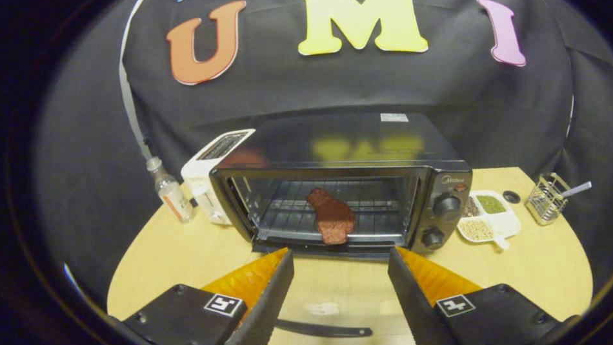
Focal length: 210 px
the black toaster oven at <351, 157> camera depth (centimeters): 23.7
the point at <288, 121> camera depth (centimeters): 42.7
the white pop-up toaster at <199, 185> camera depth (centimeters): 36.9
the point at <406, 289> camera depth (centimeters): 9.0
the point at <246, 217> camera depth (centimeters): 32.2
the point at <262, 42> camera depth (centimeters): 47.1
